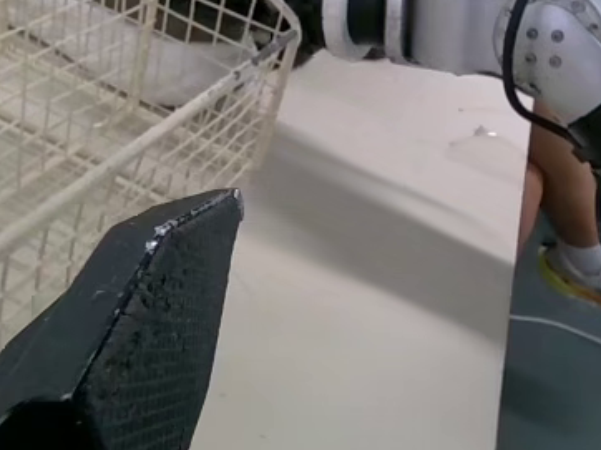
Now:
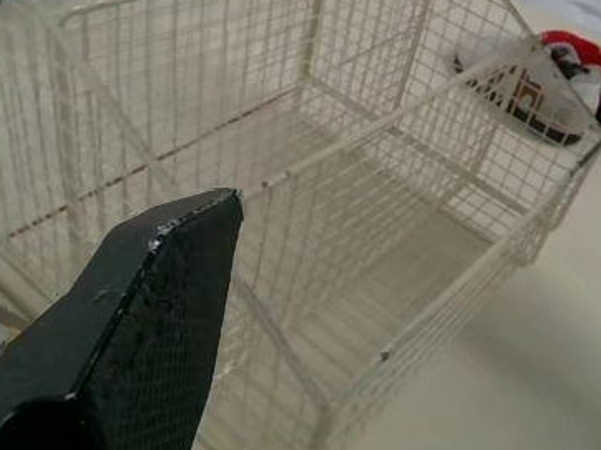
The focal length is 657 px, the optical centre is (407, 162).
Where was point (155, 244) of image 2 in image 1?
on the gripper
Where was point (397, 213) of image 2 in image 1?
[24, 173]
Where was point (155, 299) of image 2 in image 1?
on the gripper
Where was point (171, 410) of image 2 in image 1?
on the gripper
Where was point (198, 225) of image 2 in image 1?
on the gripper
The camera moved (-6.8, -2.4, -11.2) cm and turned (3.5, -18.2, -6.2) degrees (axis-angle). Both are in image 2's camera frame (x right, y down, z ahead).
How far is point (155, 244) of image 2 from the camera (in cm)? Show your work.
In image 1: it moves with the camera, so can't triangulate
Estimated depth ≈ 7.0 cm
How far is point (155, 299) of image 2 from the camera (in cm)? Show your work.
In image 1: it moves with the camera, so can't triangulate
Estimated depth ≈ 6.8 cm
